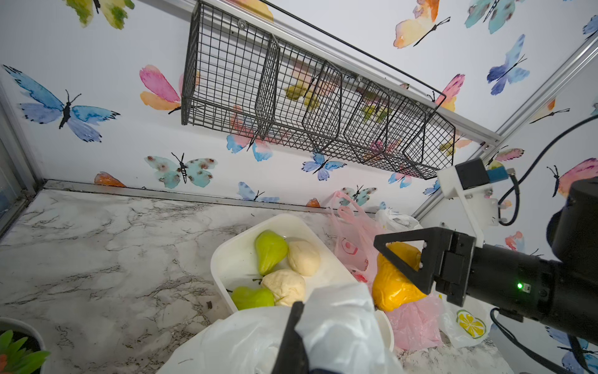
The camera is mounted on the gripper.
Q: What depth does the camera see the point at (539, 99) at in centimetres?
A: 61.3 cm
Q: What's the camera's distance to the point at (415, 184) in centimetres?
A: 80.1 cm
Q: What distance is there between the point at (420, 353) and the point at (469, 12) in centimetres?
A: 71.5 cm
